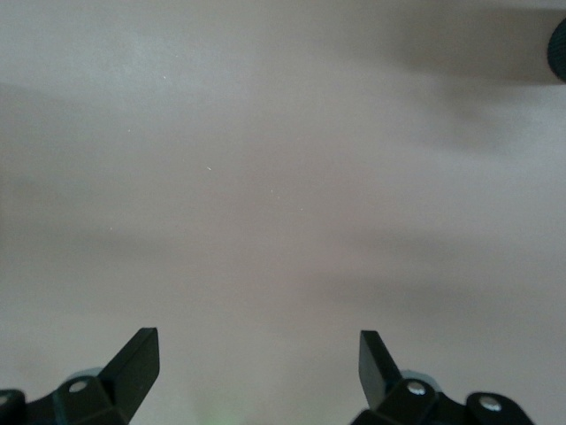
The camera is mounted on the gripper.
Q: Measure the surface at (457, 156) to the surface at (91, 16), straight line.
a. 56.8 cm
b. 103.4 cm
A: a
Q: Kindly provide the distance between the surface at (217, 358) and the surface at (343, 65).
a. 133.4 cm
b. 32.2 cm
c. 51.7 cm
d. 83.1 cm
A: c
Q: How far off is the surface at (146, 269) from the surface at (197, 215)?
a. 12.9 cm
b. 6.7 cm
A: a
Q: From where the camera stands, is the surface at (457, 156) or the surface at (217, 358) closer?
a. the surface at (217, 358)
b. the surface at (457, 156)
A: b
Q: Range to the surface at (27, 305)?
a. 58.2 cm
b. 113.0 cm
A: a
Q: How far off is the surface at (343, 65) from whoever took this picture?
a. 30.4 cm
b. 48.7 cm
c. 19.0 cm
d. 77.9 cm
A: b
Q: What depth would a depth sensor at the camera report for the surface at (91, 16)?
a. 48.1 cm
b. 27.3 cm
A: a
